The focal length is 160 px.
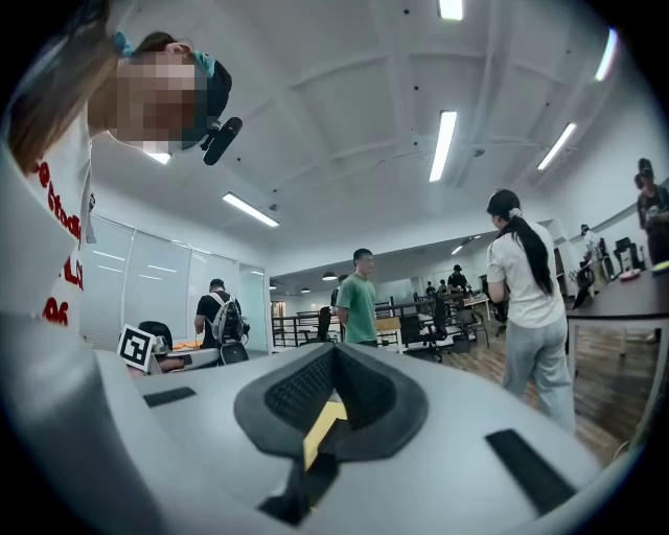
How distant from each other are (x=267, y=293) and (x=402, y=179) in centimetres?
434.1

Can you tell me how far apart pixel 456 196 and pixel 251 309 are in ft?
18.458

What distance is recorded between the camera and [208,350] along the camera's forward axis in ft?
0.760

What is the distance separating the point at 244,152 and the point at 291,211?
188.9cm

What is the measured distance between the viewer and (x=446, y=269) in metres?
4.537

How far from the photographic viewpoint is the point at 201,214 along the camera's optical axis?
2.615 meters

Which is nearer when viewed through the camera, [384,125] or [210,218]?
[384,125]

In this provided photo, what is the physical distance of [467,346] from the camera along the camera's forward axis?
1.973 m

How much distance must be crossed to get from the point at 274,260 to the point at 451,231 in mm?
4465

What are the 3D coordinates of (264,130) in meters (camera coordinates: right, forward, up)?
(-1.069, 1.853, 2.066)

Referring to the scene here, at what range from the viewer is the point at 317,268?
151.62 inches

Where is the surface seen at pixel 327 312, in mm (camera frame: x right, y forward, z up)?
(-148, 3060, -946)

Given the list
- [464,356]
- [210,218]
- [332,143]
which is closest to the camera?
[464,356]

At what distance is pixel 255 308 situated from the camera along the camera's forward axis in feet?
12.100

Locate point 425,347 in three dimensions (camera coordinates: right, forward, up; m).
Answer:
(1.636, 2.434, -1.480)

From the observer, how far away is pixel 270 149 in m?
2.213

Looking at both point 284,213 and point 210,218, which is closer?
point 210,218

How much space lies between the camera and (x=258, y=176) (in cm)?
267.4

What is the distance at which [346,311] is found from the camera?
1.341m

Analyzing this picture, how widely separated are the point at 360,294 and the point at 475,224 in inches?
130.66

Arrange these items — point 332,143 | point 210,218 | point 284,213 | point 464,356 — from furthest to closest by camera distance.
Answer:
point 284,213, point 210,218, point 332,143, point 464,356

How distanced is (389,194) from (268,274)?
378.5 centimetres

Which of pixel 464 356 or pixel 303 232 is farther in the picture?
pixel 303 232
